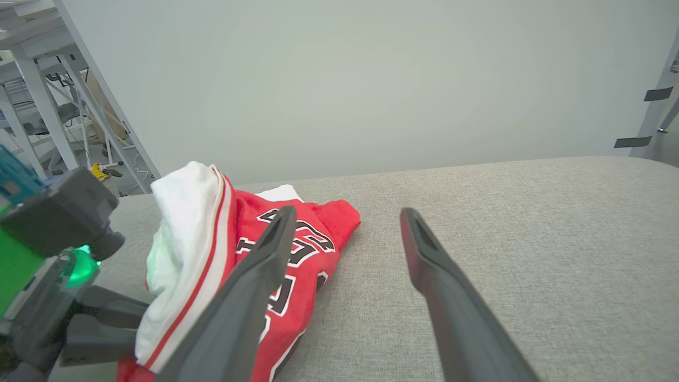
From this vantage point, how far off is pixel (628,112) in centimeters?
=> 45.5 cm
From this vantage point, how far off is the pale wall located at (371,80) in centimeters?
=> 51.4 cm
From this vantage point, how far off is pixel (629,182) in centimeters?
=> 28.0 cm
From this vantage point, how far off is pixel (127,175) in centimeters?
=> 163.2 cm
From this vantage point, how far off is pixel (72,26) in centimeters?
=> 57.3 cm
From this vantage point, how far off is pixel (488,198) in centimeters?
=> 28.8 cm
